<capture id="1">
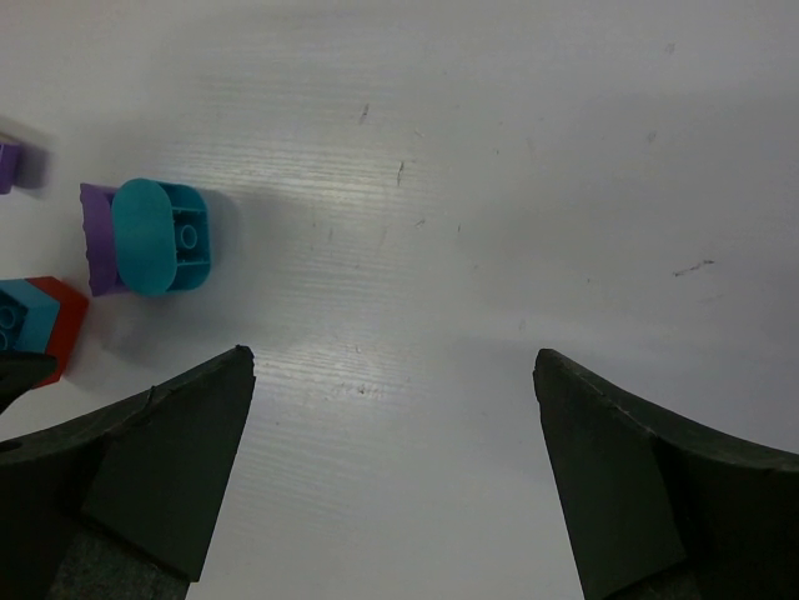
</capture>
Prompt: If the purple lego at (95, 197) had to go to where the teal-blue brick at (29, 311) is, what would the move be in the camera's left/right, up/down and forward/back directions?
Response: Left by 4.3 cm / down by 6.3 cm / forward by 0.9 cm

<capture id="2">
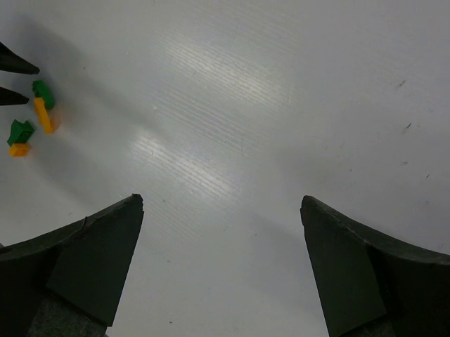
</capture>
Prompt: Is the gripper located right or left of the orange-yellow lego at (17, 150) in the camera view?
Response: Right

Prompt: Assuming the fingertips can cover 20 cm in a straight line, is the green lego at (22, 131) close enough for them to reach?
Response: No

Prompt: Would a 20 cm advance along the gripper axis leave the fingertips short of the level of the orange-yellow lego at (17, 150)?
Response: No

